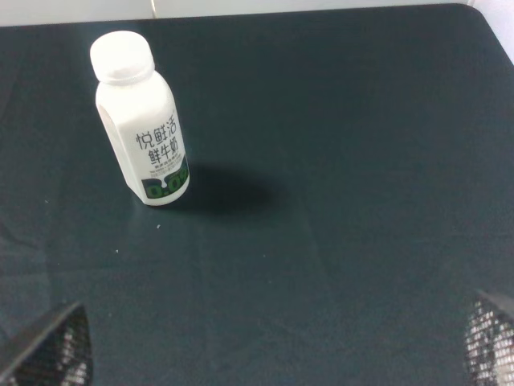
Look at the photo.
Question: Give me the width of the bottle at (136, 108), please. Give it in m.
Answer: I'd estimate 0.058 metres.

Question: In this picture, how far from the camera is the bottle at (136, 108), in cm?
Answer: I'd estimate 35.6 centimetres.

